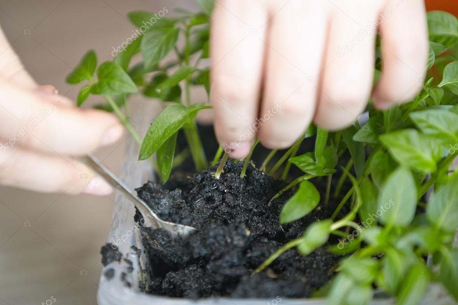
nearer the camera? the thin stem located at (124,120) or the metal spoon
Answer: The metal spoon.
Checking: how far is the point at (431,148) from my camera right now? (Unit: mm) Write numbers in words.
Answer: Two hundred sixteen millimetres.
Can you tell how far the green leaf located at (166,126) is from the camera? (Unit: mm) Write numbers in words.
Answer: Two hundred forty-six millimetres.
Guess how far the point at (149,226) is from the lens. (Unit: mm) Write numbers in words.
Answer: Two hundred fifty-six millimetres.
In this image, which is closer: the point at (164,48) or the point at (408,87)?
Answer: The point at (408,87).
